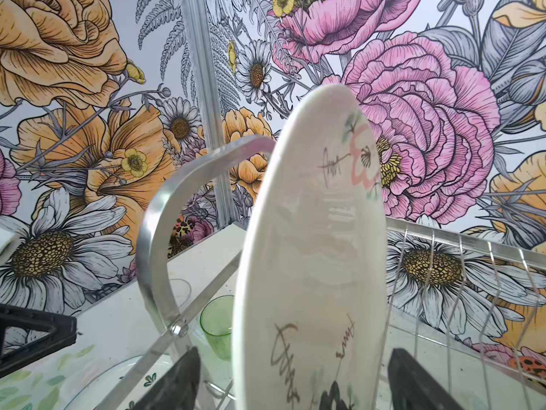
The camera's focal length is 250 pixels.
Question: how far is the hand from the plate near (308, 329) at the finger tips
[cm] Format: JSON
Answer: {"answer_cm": 2.4}

